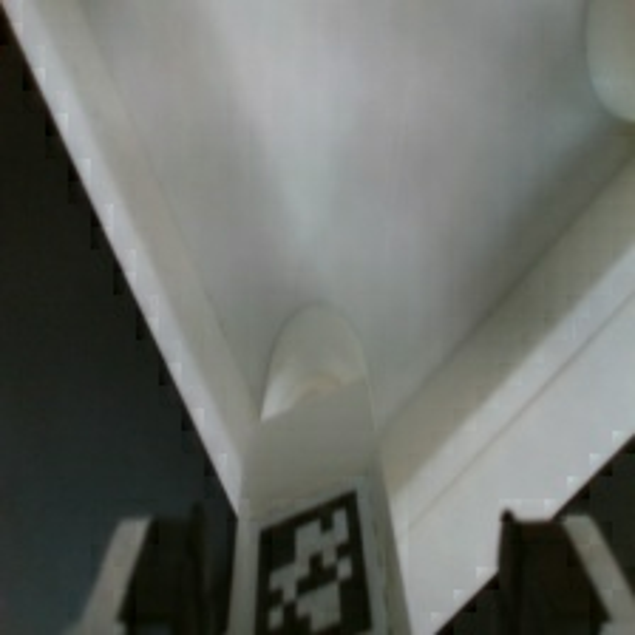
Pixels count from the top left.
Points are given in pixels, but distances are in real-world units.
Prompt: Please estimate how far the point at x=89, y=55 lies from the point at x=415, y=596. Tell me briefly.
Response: 12.8 cm

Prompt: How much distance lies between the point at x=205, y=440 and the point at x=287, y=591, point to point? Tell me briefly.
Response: Estimated: 5.3 cm.

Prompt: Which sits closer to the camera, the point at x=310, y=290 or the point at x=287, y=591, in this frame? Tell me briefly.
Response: The point at x=287, y=591, by the look of it.

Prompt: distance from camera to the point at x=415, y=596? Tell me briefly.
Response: Depth: 13.0 cm.

